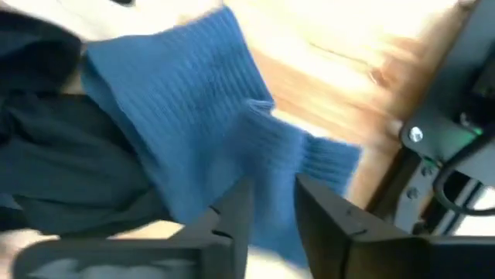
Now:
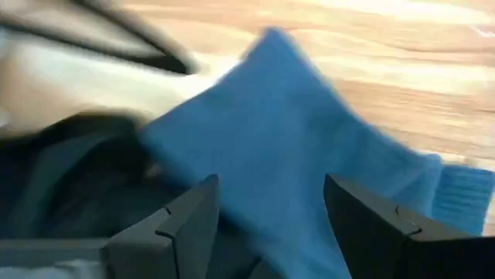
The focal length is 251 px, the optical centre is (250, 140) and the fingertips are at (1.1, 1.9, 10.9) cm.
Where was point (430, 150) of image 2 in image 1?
[305, 121]
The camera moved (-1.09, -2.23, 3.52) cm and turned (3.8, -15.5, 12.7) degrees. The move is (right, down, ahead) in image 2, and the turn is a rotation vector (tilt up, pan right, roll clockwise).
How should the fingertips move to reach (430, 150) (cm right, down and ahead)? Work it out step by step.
Match in image 1: (305, 121)
Lens distortion: small
Corrected for the turn = (305, 121) rotated by (-3.8, 15.5, -12.7) degrees = (377, 116)
Parallax in x = 377 - 430 = -53 px
Pixels from centre = 377 - 250 = 127 px
Depth = (focal length * move right - pixels from centre * move ahead) / parallax = (251 * (-1.09) - 127 * 3.52) / (-53) = (-273.59 - 447.04) / (-53) = -720.63 / (-53) = 13.6 cm
Right of the camera = (x - centre x) * depth / focal length = (430 - 250) * 13.6 / 251 = 9.8 cm
Down from the camera = (y - centre y) * depth / focal length = (150 - 140) * 13.6 / 251 = 0.5 cm
Offset = (right, down, depth) - fingertips = (9.8, 0.5, 13.6) - (1.1, 1.9, 10.9) = (8.7, -1.4, 2.7) cm
If I closed now, would that point be between the fingertips? no
